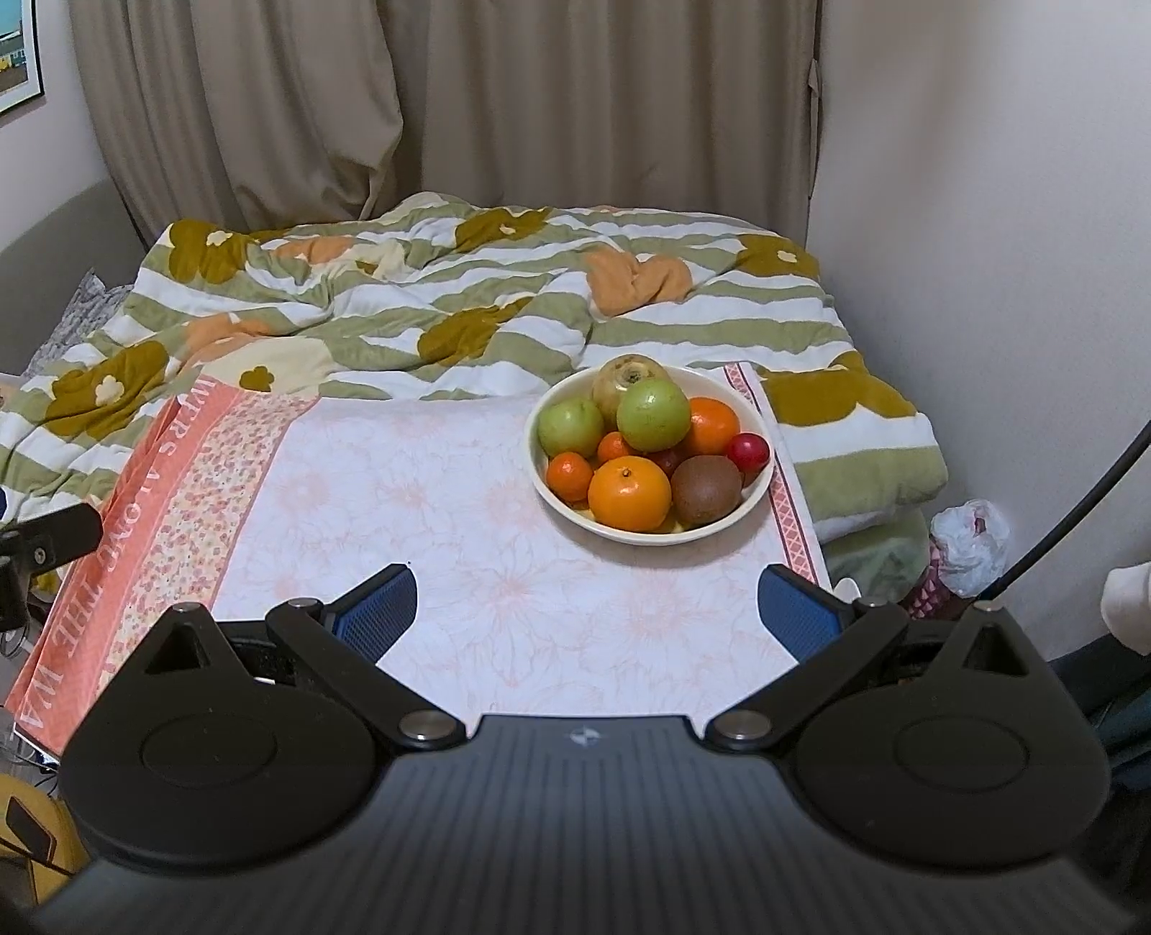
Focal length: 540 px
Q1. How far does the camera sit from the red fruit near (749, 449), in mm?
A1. Maybe 395 mm.

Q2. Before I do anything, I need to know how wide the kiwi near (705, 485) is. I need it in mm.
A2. 51 mm wide.

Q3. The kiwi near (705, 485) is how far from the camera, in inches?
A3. It's about 14.7 in away.

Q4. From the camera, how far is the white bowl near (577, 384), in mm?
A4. Depth: 474 mm.

